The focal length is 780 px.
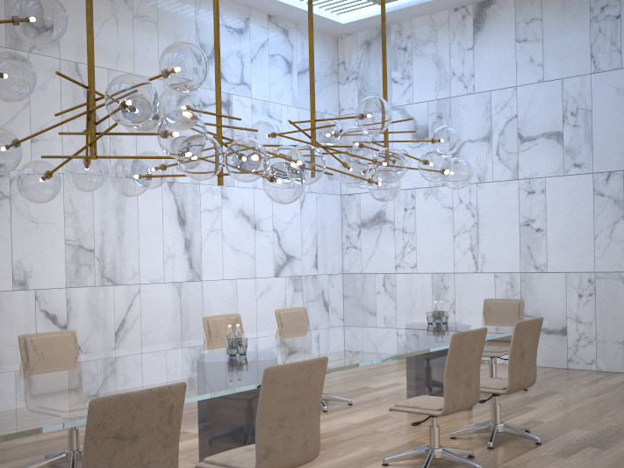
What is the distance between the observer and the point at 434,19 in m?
11.3

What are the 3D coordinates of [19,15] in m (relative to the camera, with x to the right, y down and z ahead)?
(-1.53, -1.15, 4.14)

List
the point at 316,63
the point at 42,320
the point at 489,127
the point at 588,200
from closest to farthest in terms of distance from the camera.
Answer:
1. the point at 42,320
2. the point at 588,200
3. the point at 489,127
4. the point at 316,63

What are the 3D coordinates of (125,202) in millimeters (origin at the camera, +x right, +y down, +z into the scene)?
(-2187, -369, 9174)

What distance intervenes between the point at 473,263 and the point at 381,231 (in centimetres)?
163

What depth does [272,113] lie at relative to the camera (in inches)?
442

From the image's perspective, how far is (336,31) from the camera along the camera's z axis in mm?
12139

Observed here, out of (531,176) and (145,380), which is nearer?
(145,380)

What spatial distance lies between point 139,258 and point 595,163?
5.78m

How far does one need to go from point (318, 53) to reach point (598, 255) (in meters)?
5.18

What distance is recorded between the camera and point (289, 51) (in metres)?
11.6

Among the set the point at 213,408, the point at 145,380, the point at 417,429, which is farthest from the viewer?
the point at 417,429

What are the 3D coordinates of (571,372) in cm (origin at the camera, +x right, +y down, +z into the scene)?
(326, 174, 970)

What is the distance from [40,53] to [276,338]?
422cm

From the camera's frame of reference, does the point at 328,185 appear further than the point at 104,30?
Yes

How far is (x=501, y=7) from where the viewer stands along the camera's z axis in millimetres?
10690

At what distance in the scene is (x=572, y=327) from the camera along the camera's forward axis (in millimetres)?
9991

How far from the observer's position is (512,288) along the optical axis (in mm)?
10529

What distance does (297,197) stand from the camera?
200 inches

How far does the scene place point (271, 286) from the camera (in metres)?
11.1

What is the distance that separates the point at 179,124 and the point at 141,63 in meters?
5.48

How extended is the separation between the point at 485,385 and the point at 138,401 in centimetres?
377

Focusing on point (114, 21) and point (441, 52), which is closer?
point (114, 21)
